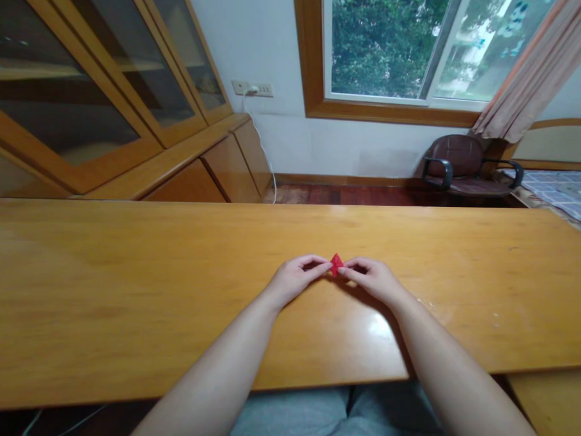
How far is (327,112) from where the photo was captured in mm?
1459

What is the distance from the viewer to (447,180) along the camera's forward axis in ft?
3.48

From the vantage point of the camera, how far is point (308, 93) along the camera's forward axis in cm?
137.6

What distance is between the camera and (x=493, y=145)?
117.9 cm

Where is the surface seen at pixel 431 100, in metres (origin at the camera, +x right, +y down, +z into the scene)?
(0.939, -1.088, 1.173)

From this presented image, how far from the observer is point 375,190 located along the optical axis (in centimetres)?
183.4

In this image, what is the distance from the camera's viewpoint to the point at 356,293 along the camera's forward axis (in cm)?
37.4

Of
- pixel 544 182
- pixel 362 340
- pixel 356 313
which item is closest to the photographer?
pixel 362 340

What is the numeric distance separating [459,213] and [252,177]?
140.8 centimetres

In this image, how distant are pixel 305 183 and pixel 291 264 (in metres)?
1.69

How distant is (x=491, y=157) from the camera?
1.21 meters

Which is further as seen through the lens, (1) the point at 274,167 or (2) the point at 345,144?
(1) the point at 274,167

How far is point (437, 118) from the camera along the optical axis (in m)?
1.28

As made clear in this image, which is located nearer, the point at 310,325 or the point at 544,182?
the point at 310,325

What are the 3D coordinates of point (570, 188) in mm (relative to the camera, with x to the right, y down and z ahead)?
(1911, -284, 891)

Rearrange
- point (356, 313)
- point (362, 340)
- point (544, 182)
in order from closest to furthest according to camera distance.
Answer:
point (362, 340) → point (356, 313) → point (544, 182)

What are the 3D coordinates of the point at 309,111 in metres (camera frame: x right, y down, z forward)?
(0.145, -1.028, 1.501)

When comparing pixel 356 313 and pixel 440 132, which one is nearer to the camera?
pixel 356 313

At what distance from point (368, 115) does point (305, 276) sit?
1.66 meters

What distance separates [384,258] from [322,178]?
5.294 ft

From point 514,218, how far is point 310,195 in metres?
1.52

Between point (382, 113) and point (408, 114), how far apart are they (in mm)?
195

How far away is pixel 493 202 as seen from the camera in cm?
144.1
